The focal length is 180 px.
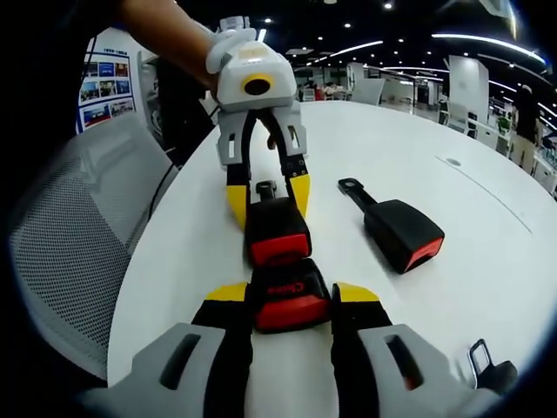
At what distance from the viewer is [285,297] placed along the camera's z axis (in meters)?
0.098

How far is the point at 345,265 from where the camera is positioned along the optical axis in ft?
0.467

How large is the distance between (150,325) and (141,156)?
12.64 inches

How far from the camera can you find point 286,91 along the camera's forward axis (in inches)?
5.42

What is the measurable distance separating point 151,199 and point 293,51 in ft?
21.232

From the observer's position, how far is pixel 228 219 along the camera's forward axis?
210 mm

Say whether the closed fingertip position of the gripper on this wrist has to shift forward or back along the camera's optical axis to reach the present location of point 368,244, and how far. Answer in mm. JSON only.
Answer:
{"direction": "forward", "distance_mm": 32}

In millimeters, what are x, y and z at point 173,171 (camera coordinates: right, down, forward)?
(-255, -80, 365)

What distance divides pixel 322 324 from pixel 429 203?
208 mm

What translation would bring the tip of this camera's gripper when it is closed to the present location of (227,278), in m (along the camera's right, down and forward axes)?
(-0.053, 0.000, 0.018)

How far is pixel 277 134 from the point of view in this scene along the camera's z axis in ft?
0.619

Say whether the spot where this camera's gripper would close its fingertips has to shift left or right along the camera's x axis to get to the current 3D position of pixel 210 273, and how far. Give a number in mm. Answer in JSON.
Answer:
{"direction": "left", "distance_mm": 70}

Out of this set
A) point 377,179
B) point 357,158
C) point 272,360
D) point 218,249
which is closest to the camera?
point 272,360

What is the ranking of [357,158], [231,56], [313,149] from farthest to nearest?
1. [313,149]
2. [357,158]
3. [231,56]

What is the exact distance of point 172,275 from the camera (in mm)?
145

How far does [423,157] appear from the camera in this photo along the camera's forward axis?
319 mm

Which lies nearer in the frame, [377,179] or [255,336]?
[255,336]

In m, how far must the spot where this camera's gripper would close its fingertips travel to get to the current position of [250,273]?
0.039

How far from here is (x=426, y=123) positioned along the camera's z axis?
2.022ft

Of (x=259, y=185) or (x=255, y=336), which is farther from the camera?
(x=259, y=185)

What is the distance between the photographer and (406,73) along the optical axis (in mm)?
3849

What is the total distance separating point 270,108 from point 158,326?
22.9cm

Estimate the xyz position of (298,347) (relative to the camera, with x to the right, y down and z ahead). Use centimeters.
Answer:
(0.8, 9.0, 9.2)

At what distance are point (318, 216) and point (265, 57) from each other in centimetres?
16.6

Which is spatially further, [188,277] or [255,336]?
[188,277]

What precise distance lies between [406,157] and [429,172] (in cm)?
7.4

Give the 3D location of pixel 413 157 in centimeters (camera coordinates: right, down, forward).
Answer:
(28.0, -10.6, 32.0)
